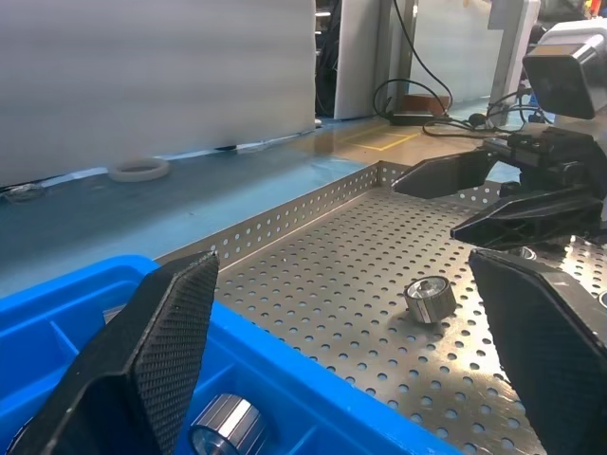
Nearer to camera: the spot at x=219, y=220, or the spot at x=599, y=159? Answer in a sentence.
Between the spot at x=219, y=220 and the spot at x=599, y=159, the one closer to the camera is the spot at x=599, y=159.
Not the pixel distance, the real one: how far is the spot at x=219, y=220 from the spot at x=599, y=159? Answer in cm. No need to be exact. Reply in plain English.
Straight-line distance, the spot at x=219, y=220 to the spot at x=599, y=159: 38 cm.
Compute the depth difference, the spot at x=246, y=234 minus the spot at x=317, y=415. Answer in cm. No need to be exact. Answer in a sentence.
The extra depth of the spot at x=246, y=234 over the spot at x=317, y=415 is 22 cm.
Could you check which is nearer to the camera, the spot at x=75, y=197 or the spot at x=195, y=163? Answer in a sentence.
In this photo, of the spot at x=75, y=197 and the spot at x=195, y=163, the one closer to the camera is the spot at x=75, y=197.
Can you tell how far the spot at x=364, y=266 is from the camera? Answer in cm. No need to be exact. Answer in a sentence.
The spot at x=364, y=266 has a depth from the camera of 37 cm.
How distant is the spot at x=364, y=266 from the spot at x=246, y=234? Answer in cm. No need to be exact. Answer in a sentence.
The segment joining the spot at x=246, y=234 and the spot at x=364, y=266 has a length of 13 cm.
